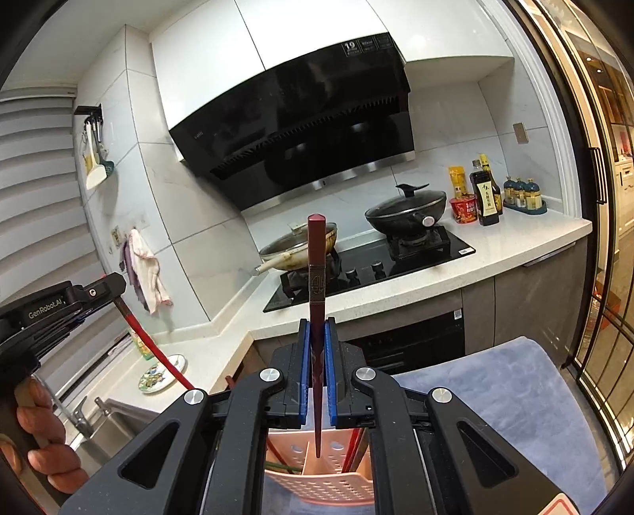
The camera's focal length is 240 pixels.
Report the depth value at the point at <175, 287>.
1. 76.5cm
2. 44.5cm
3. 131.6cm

1

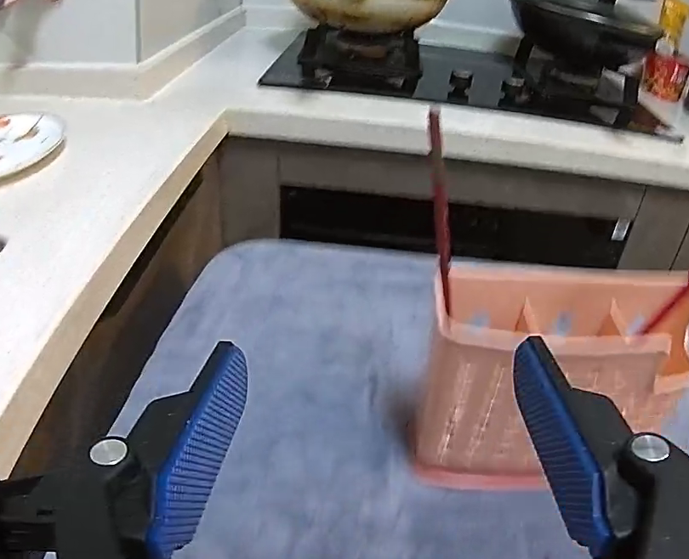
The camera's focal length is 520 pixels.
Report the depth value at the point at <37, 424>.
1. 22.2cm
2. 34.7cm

2

